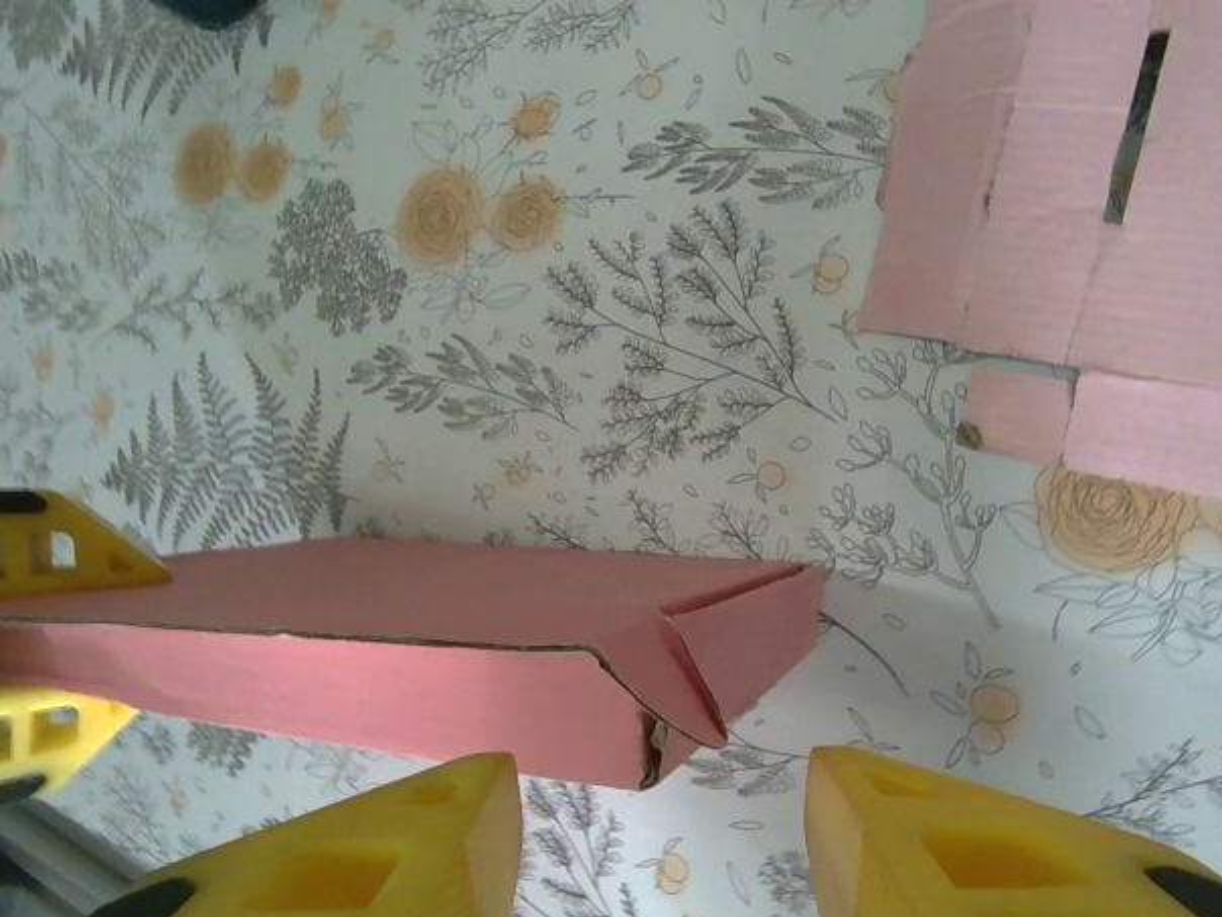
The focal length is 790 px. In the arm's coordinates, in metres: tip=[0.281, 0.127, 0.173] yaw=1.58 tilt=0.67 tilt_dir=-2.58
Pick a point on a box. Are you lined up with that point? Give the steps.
Box: at (595, 667)
Spot straight below the gripper: (863, 655)
Error right in the image ≈ -0.022 m
Error up in the image ≈ 0.010 m
Image right, in the arm's axes = (cos(yaw), sin(yaw)) = (cos(1.58), sin(1.58)) = (-0.009, 1.000)
Image up, in the arm's axes = (-sin(yaw), cos(yaw)) = (-1.000, -0.009)
Move = error right * image right + error up * image up = -0.022 * (-0.009, 1.000) + 0.010 * (-1.000, -0.009) = (-0.010, -0.022) m
Target = tip + move = (0.281, 0.127) + (-0.010, -0.022) = (0.271, 0.105) m
Length of the move = sqrt((-0.010)^2 + (-0.022)^2) = 0.024 m
Lined up (within 0.02 m)? 0.024 >= 0.02, so no
